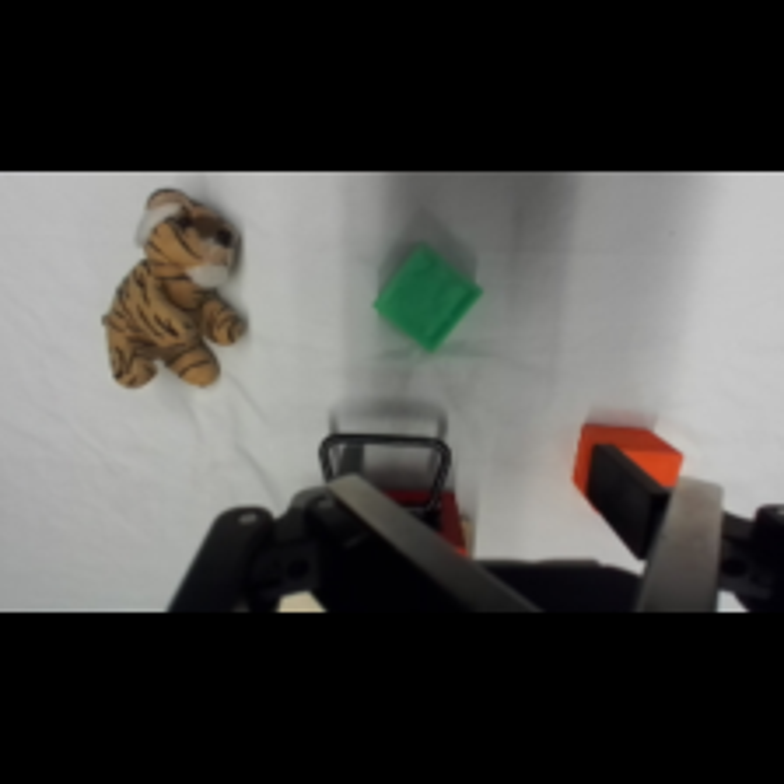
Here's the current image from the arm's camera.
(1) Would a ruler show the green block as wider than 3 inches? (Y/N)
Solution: N.
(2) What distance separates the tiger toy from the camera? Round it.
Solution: That's 12 inches.
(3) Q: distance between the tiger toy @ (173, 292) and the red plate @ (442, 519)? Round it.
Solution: Best guess: 10 inches.
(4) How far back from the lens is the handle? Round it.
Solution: The handle sits about 15 inches away.
